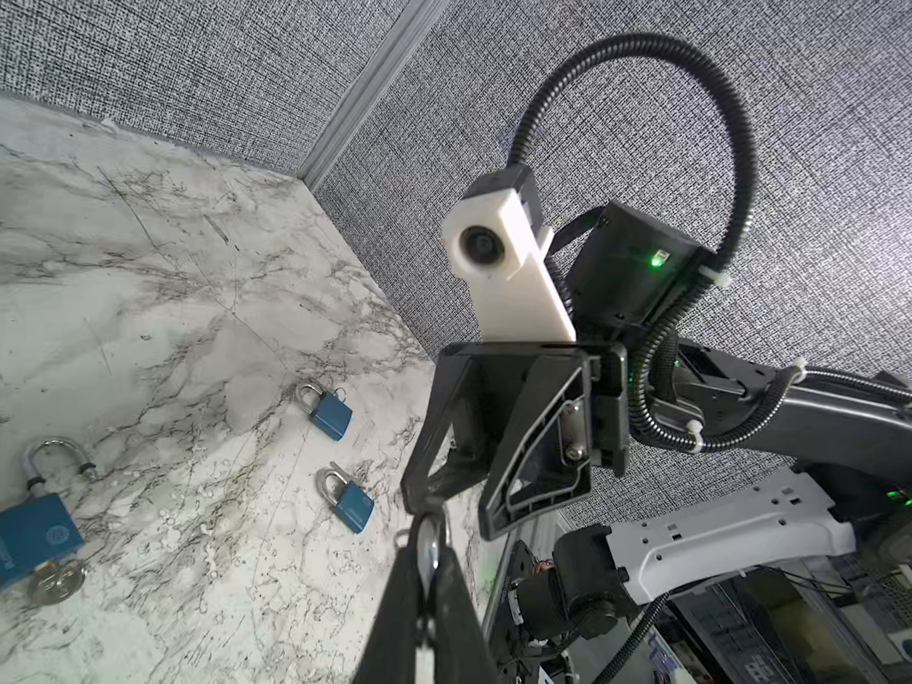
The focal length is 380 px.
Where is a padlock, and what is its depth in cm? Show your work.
Location: (354, 504)
Endpoints: (318, 471), (367, 520)
Size in pixels = √((367 − 318)² + (520 − 471)²) = 69 px
Physical size ≈ 6.6 cm
Depth = focal length × physical size ÷ size in pixels = 380 × 6.6 ÷ 69 = 36.3 cm
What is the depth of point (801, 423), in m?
0.280
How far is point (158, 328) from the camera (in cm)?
35.2
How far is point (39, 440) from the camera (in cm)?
24.6
